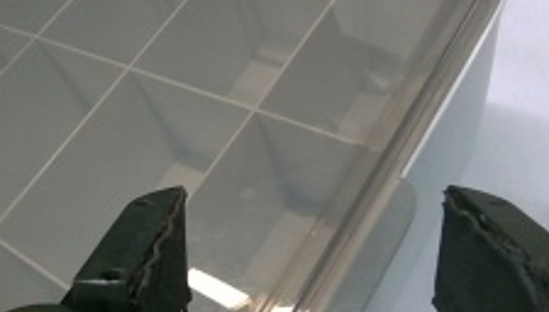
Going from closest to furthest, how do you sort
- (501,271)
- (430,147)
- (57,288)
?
(501,271) → (430,147) → (57,288)

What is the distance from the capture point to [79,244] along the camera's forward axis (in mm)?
173

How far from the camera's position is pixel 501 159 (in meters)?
0.204

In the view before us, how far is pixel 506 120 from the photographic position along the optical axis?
21.4cm

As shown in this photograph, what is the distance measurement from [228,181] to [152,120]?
4.7cm

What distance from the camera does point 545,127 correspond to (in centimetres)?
20.7

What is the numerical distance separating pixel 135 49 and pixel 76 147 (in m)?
0.049

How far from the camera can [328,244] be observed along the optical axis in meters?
0.117

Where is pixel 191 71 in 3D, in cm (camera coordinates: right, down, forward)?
(-3.1, -3.1, 20.1)

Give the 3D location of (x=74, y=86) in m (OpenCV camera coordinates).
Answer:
(-0.081, -0.028, 0.217)

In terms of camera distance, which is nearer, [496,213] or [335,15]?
[496,213]

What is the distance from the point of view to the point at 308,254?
11.6 centimetres

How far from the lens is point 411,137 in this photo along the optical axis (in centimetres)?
12.7

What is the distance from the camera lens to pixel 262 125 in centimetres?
17.4

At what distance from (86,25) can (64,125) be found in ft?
0.184

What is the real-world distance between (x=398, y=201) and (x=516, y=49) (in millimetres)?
146

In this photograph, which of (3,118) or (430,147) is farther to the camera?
(3,118)

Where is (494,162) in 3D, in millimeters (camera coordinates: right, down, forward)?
(84, 2, 205)

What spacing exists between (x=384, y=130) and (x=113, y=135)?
10.7 cm

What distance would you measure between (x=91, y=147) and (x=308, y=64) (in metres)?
0.084

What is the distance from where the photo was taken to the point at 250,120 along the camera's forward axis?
0.581 ft

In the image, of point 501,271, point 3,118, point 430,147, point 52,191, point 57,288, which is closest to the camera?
point 501,271

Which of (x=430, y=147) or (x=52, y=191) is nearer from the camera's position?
(x=430, y=147)
